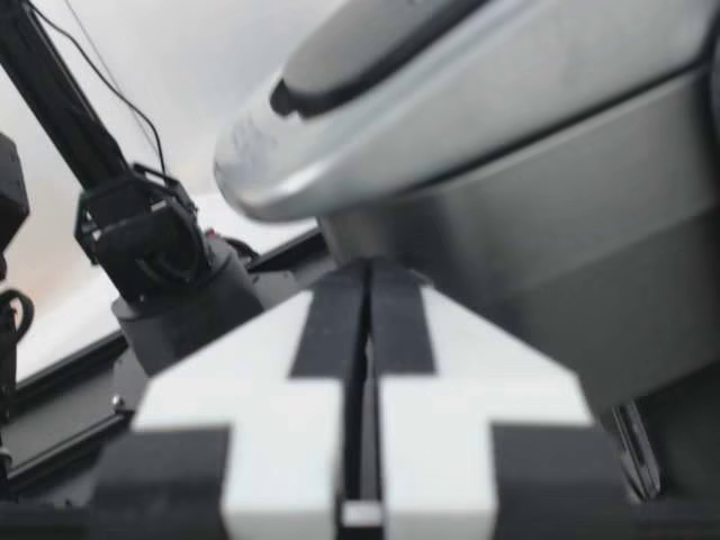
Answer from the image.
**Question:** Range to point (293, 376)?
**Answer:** about 2.9 inches

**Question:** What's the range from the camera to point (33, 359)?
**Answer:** about 33.1 inches

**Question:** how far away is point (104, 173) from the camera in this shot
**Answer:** about 21.3 inches

